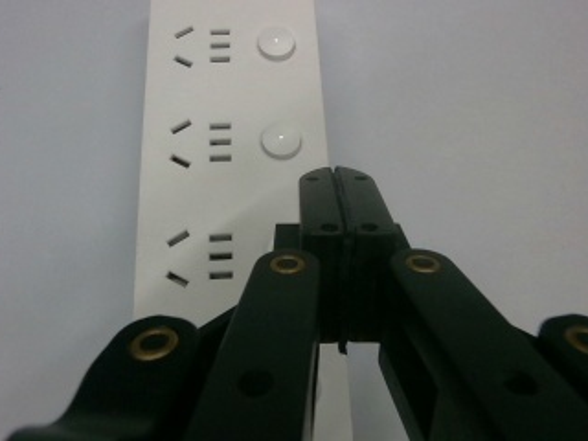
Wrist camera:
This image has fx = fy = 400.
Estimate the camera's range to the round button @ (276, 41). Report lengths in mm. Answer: The depth is 160 mm.
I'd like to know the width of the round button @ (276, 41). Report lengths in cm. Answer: It's about 1.5 cm across.
